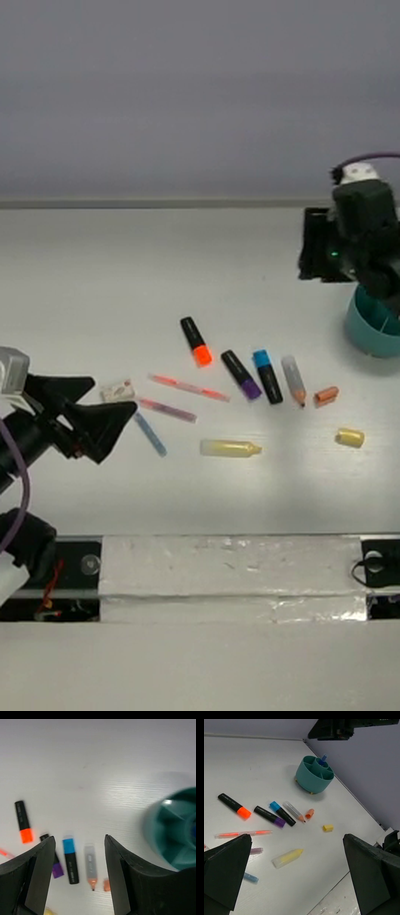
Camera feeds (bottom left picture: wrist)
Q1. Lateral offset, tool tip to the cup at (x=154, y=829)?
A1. 5.9in to the right

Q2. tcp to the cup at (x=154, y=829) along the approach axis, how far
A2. around 4.6in

